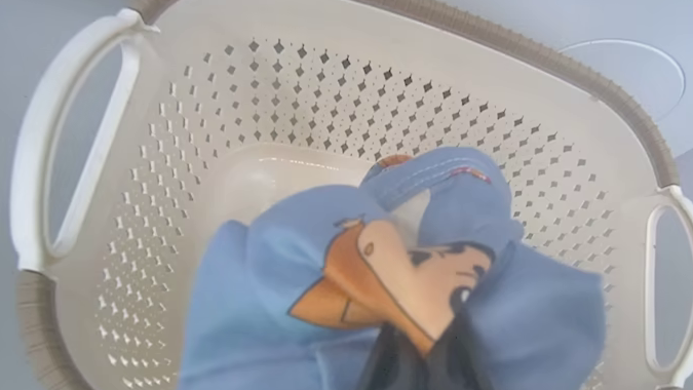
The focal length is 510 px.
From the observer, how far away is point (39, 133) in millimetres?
184

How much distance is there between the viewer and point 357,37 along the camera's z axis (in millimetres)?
275

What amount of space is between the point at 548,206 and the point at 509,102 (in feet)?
0.290

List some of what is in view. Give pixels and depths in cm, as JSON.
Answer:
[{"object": "basket", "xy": [398, 8], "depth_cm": 25.8}]

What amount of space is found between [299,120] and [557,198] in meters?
0.179

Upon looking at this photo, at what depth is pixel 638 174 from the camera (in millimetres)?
269

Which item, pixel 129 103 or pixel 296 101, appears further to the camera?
pixel 296 101

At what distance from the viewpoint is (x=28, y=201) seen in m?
0.183

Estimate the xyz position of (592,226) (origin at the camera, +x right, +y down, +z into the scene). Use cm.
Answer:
(15.5, 1.9, 30.1)

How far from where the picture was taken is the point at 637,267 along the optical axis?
261 millimetres

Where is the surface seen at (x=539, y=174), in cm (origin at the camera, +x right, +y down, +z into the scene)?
(12.9, -1.4, 32.9)

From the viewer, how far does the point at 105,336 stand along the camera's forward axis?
0.754 feet

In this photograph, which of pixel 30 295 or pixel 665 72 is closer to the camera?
pixel 30 295

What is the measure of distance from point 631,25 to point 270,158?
24.2cm

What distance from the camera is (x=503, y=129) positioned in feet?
1.026

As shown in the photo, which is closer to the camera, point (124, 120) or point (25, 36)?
point (124, 120)

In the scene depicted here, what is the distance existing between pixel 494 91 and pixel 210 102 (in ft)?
0.521

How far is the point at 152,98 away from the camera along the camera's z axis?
0.252m
